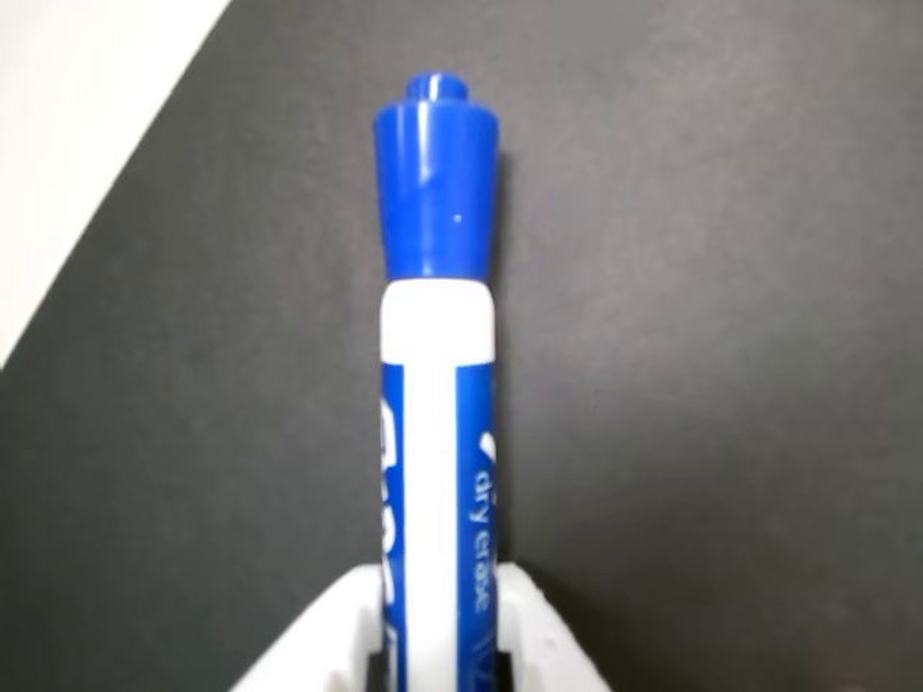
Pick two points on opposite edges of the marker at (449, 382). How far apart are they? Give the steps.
True size: about 1.5 cm
Endpoints: (382, 382), (492, 382)
Size in the image = 492 - 382 = 110 px
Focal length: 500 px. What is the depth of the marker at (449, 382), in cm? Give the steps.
Depth = focal length * true size / size in the image = 500 * 1.5 / 110 = 6.8 cm
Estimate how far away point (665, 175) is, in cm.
7.0
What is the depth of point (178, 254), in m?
0.099
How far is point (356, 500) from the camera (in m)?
0.092
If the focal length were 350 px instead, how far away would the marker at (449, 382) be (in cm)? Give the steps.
Depth = focal length * true size / size in the image = 350 * 1.5 / 110 = 4.8 cm
